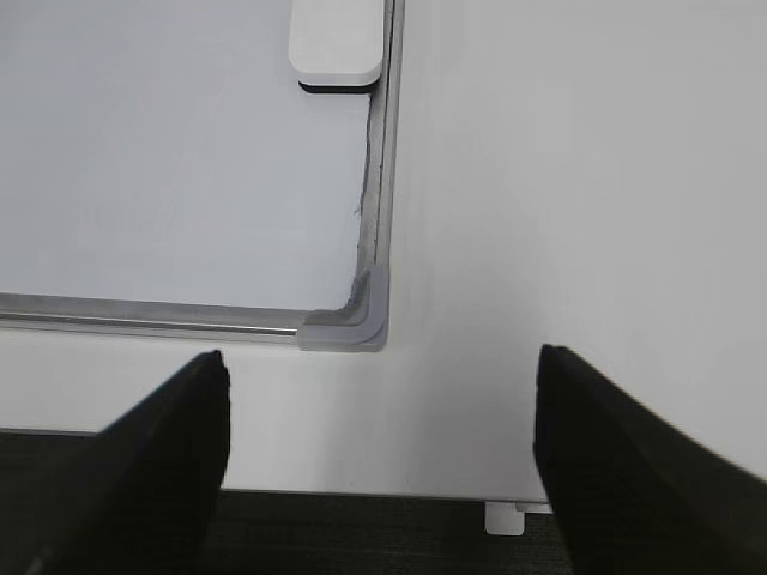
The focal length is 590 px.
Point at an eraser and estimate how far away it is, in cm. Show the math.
Pixel: (339, 42)
Edges: (288, 44), (382, 44)
Size in pixels = 382 − 288 = 94 px
True size ≈ 6.1 cm
Distance from the camera = focal length × true size / size in pixels = 590 × 6.1 / 94 = 38.3 cm
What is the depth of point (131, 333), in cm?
32.2
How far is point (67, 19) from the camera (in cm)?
42.5
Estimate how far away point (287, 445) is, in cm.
29.9
